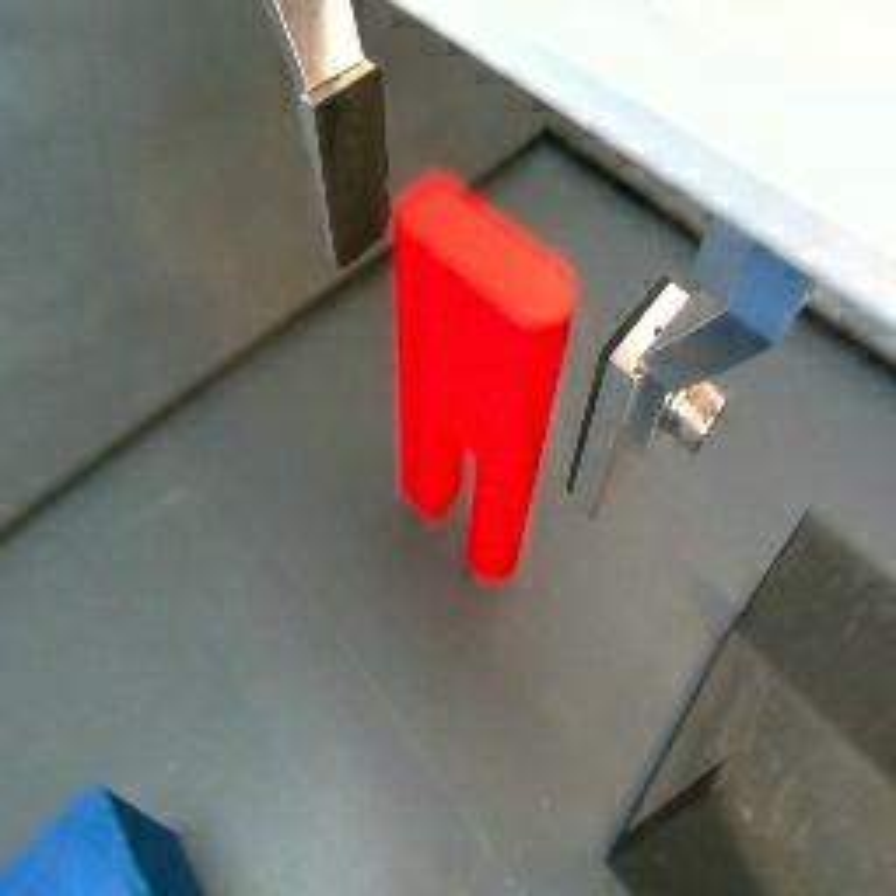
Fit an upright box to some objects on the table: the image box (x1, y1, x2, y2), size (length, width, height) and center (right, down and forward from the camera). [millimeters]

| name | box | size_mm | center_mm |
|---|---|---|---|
| red plastic block | [396, 172, 578, 581] | [52, 21, 101] | [8, -7, 179] |

